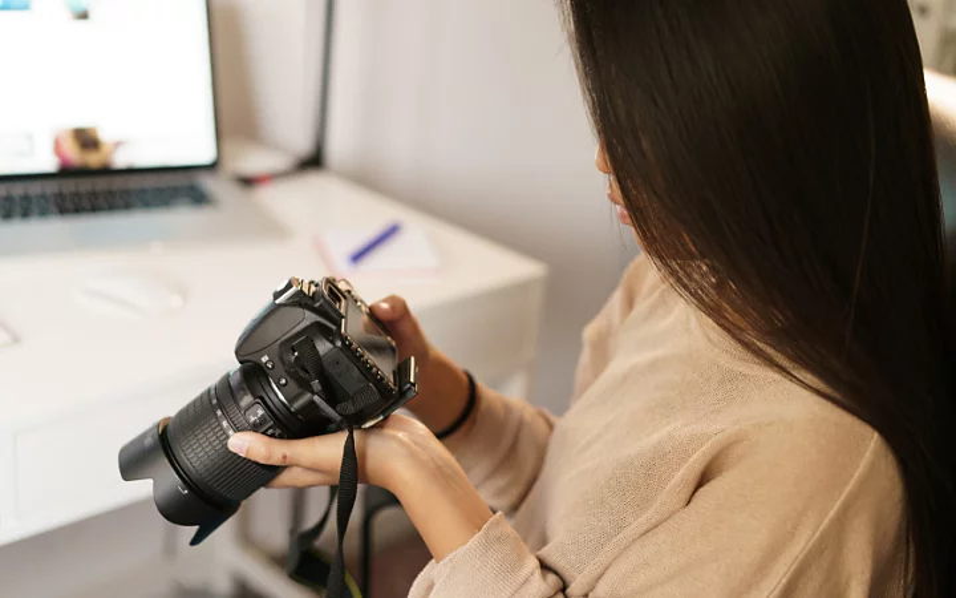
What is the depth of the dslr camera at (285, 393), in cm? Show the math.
Opposite edges: (156, 507), (379, 322)
Physical span across the view ≈ 20.7 cm
Apparent span = √((379 − 156)² + (507 − 322)²) = 290 px
Focal length ≈ 970 px
Distance = focal length × physical span / apparent span = 970 × 20.7 / 290 = 69.2 cm
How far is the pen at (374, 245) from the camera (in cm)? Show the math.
Opposite edges: (348, 263), (400, 222)
Physical span across the view ≈ 7.6 cm
Apparent span = √((400 − 348)² + (263 − 222)²) = 66 px
Distance = focal length × physical span / apparent span = 970 × 7.6 / 66 = 111.7 cm
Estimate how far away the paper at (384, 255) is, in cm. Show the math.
Opposite edges: (319, 251), (433, 246)
Physical span across the view ≈ 13.1 cm
Apparent span = √((433 − 319)² + (251 − 246)²) = 114 px
Distance = focal length × physical span / apparent span = 970 × 13.1 / 114 = 111.5 cm
